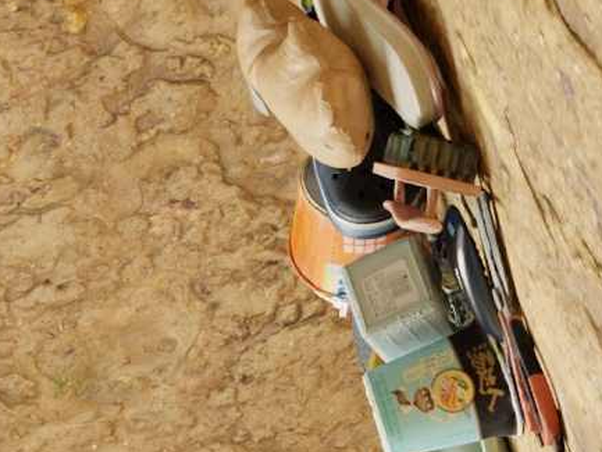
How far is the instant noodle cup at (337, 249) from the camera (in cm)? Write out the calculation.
Edge pixels: (305, 163), (403, 236)
Actual size across the line of sight ~ 12.3 cm
Size in the image = sqrt((403 - 305)**2 + (236 - 163)**2) = 122 px
Focal length ~ 1280 px
Distance from the camera = focal length * actual size / size in the image = 1280 * 12.3 / 122 = 129.0 cm
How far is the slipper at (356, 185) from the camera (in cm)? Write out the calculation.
Edge pixels: (372, 91), (372, 240)
Actual size across the line of sight ~ 14.0 cm
Size in the image = 240 - 91 = 149 px
Distance from the camera = focal length * actual size / size in the image = 1280 * 14.0 / 149 = 120.3 cm
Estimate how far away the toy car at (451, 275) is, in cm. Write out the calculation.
Edge pixels: (444, 225), (465, 327)
Actual size across the line of sight ~ 9.2 cm
Size in the image = sqrt((465 - 444)**2 + (327 - 225)**2) = 104 px
Distance from the camera = focal length * actual size / size in the image = 1280 * 9.2 / 104 = 113.2 cm
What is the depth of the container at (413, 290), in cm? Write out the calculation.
Edge pixels: (374, 251), (421, 349)
Actual size across the line of sight ~ 10.1 cm
Size in the image = sqrt((421 - 374)**2 + (349 - 251)**2) = 109 px
Distance from the camera = focal length * actual size / size in the image = 1280 * 10.1 / 109 = 118.6 cm
